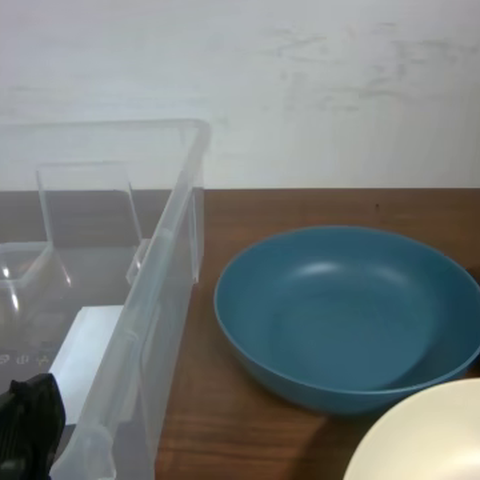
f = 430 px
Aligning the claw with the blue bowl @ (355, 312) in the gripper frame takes 0.073 metres to the right and 0.143 metres down.
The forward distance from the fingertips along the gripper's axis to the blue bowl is 0.243 metres.
